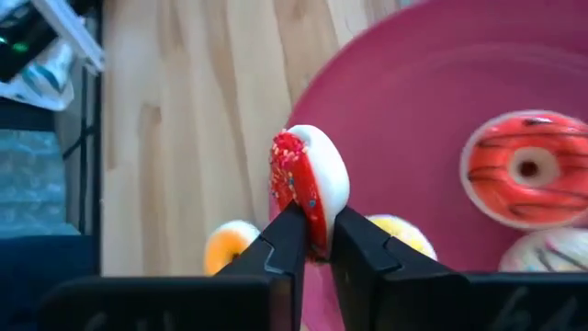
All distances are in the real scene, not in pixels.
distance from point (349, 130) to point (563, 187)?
9.9 cm

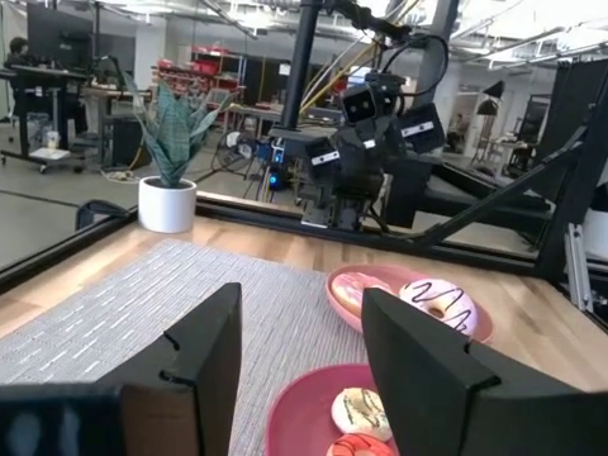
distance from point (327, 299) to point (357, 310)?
6.6 cm

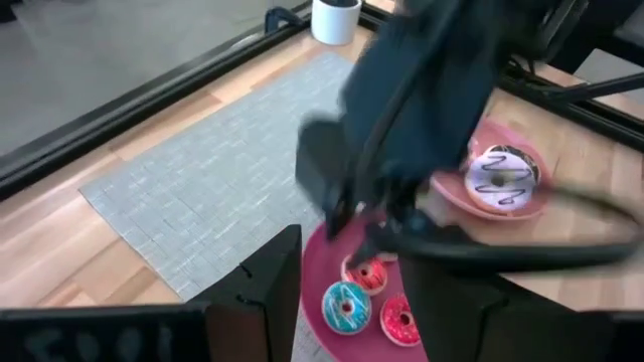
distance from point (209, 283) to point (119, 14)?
275.1 cm

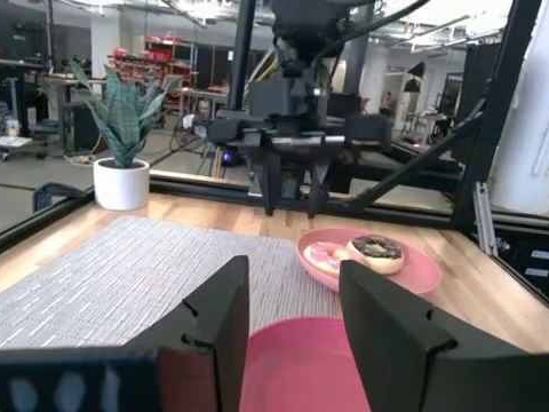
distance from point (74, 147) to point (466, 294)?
398.2 cm

